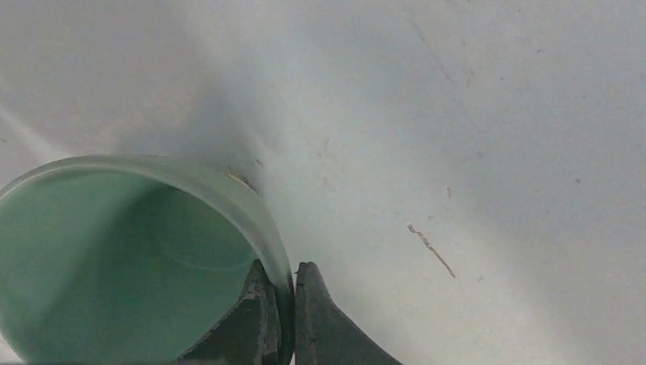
How much farther away does point x=214, y=153 sit than point x=35, y=252? I need it in m. Round it.
around 0.04 meters

How much farther away does point x=614, y=175 sit than point x=221, y=202? I need it in m. Round it.
around 0.04 meters

Say the depth of point x=514, y=162. I need it in m. Round it.
around 0.16 meters

What's the z-distance of point x=469, y=197 from the camera? I need it in m. Round it.
around 0.16 meters

I need to know if point x=158, y=343 is closer than 0.4 meters to the camera. Write 1 for yes and 0 for no.
1

Let me check the distance from point x=469, y=197 to point x=214, y=153. I need it in m. Round it.
around 0.09 meters

